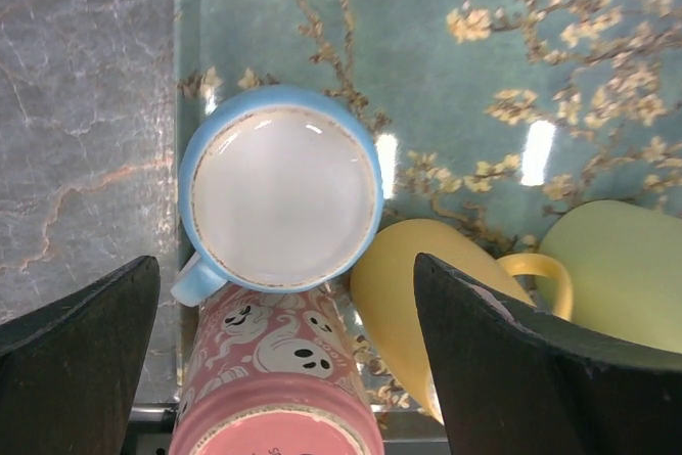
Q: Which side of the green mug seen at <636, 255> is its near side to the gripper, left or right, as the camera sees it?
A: left
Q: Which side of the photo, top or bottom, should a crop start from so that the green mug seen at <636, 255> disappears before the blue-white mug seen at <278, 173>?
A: bottom
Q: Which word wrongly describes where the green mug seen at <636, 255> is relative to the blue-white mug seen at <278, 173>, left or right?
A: left
